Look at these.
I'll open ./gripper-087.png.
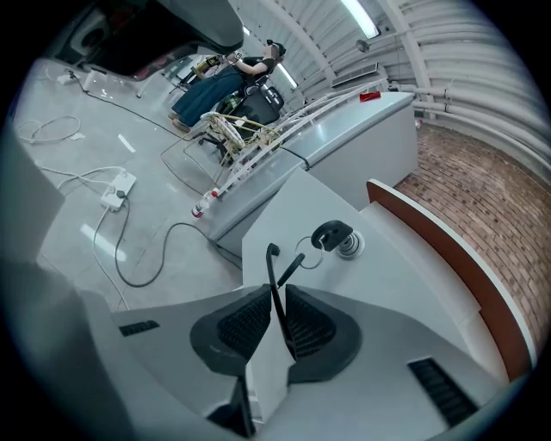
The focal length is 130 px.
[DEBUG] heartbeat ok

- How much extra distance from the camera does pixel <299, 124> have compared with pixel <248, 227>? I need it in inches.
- ~6.4 in.
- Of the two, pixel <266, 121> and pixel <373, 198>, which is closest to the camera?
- Pixel <373, 198>.
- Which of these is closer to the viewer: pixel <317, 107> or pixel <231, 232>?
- Pixel <231, 232>.
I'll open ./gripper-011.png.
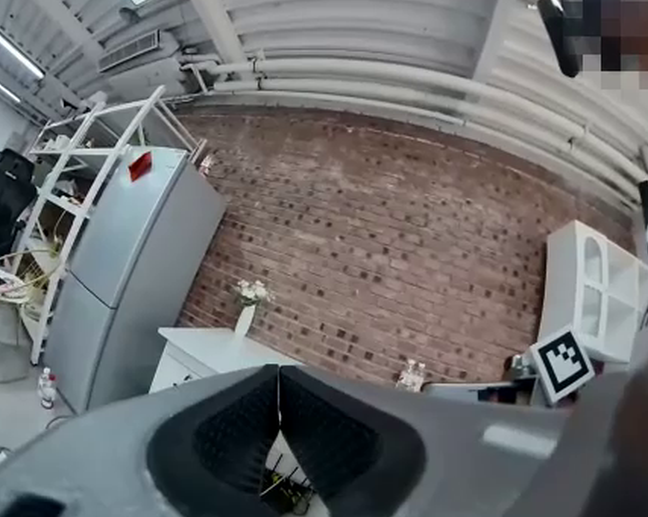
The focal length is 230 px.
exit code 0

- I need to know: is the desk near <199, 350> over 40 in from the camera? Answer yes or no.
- No.
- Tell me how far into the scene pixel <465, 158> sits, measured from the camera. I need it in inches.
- ~59.5 in.
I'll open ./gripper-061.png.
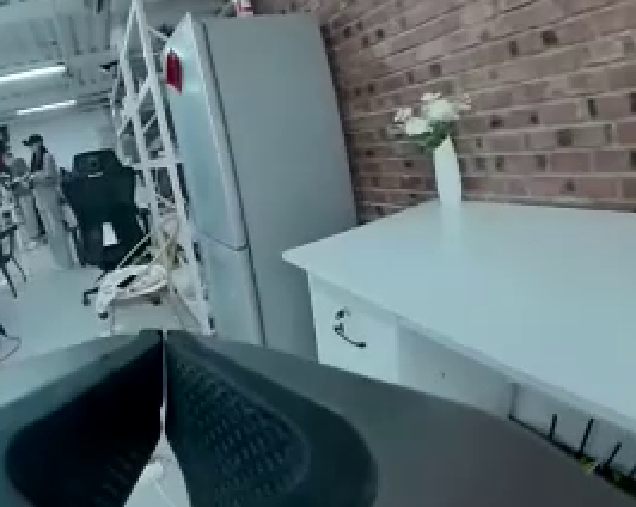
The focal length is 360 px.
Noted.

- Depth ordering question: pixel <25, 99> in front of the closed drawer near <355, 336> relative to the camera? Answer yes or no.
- No.
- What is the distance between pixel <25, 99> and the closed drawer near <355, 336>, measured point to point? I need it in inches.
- ~176.3 in.
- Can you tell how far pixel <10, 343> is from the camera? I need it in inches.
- ~72.9 in.
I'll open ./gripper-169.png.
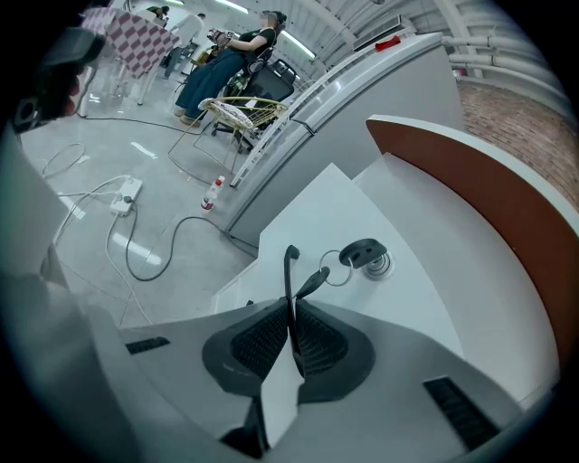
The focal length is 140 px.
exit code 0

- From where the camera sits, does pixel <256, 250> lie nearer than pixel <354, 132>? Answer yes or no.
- No.
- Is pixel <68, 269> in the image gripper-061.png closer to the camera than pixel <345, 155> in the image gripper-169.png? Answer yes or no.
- No.
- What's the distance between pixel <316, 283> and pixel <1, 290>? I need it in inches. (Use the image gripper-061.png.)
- ~136.3 in.
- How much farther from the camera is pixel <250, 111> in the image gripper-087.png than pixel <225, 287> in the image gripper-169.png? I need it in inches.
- 35.9 in.
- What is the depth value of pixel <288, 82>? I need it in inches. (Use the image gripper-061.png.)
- ~49.6 in.
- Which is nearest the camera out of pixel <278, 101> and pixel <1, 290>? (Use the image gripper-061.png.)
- Pixel <278, 101>.
